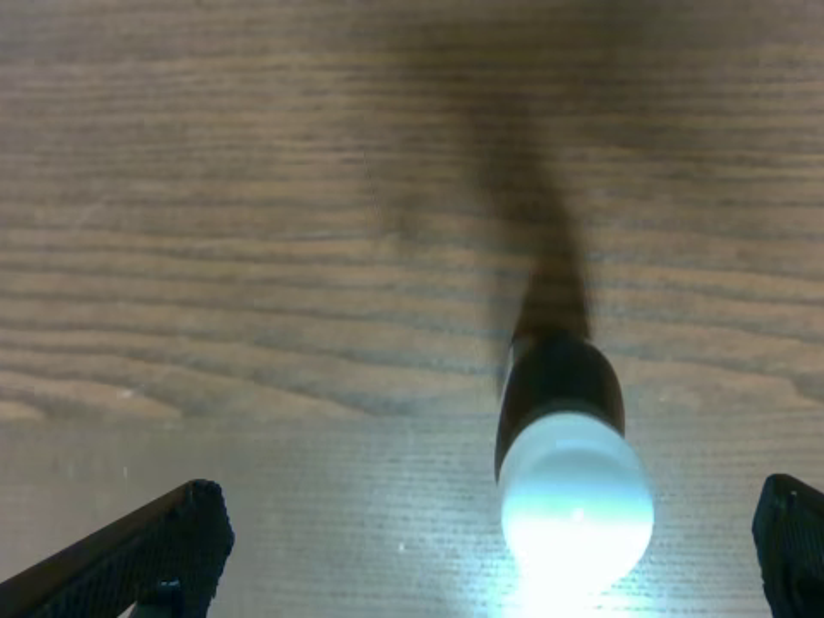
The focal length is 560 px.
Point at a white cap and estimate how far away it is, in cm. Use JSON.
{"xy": [574, 486], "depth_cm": 10.4}
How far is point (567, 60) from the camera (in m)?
0.21
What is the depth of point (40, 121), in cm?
22.4
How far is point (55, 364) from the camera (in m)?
0.23
